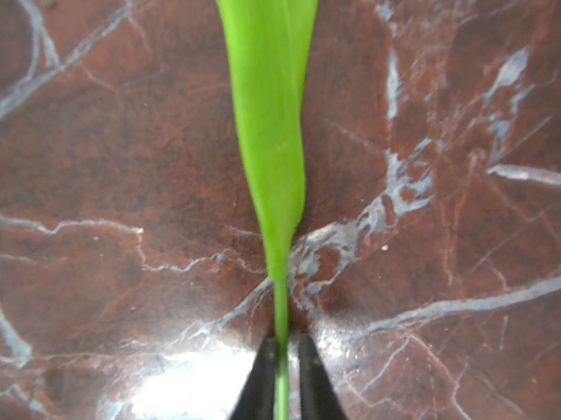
[request] Estimate depth: the spot at pixel (x=538, y=127). I need it in inches.
[reply] 3.4 inches
[request] Would you say the spot at pixel (x=61, y=161) lies more than 1.4 inches from where the camera is? Write 1 for yes and 0 for no.
[reply] 1
[request] What is the distance between the camera and the spot at pixel (x=342, y=314) in inches?
[reply] 3.8 inches
[request] Camera-to-spot at pixel (x=27, y=109) range in inches?
[reply] 3.3 inches
[request] Along the viewing direction, how far away is the spot at pixel (x=119, y=130) in inches?
[reply] 3.3 inches
